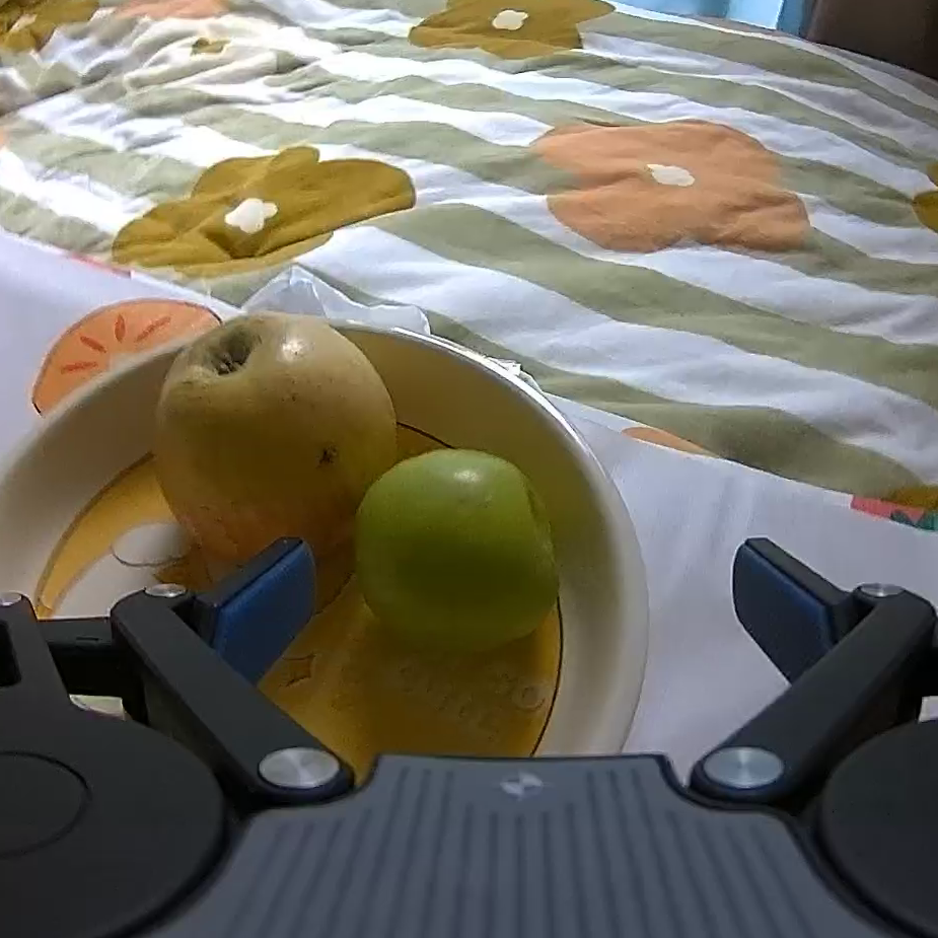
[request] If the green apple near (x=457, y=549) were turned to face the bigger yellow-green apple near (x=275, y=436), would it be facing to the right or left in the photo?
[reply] left
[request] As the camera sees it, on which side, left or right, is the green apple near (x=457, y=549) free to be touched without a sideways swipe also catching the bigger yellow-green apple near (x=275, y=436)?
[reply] right
